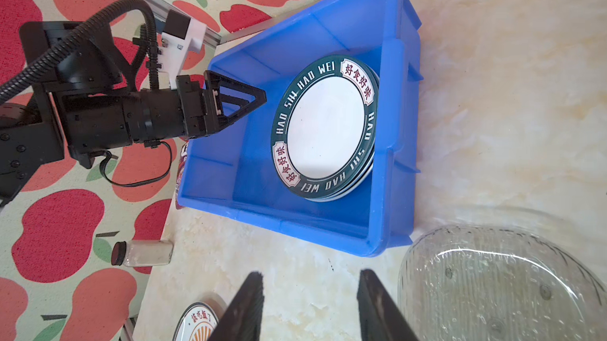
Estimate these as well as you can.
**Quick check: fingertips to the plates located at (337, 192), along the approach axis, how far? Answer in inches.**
7.1 in

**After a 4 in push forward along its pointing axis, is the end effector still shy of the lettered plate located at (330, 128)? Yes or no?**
Yes

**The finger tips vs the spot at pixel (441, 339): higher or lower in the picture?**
Higher

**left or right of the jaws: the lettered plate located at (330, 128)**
Right

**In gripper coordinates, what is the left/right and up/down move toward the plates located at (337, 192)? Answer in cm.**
3.5 cm right, 10.5 cm down

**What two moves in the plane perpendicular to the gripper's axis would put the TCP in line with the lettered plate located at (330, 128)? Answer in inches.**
1.3 in right, 2.6 in down

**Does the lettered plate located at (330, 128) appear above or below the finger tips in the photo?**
Above

